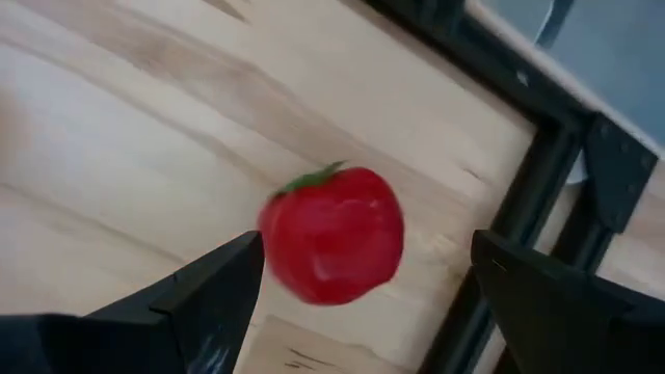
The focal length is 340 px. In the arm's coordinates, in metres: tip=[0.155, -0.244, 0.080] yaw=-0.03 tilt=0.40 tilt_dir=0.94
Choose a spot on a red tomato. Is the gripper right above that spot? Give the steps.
Red tomato: at (330, 222)
Where the gripper would land: (344, 234)
Gap right in the image ≈ -0.006 m
Gap up in the image ≈ 0.005 m
Image right, in the arm's axes = (cos(yaw), sin(yaw)) = (cos(-0.03), sin(-0.03)) = (1.000, -0.030)
Image up, in the arm's axes = (-sin(yaw), cos(yaw)) = (0.030, 1.000)
Move = gap right × image right + gap up × image up = -0.006 × (1.000, -0.030) + 0.005 × (0.030, 1.000) = (-0.006, 0.005) m
Target = tip + move = (0.155, -0.244) + (-0.006, 0.005) = (0.149, -0.239) m
Distance to move = √((-0.006)² + 0.005²) = 0.008 m
Lined up (within 0.02 m)? 0.008 < 0.02, so yes
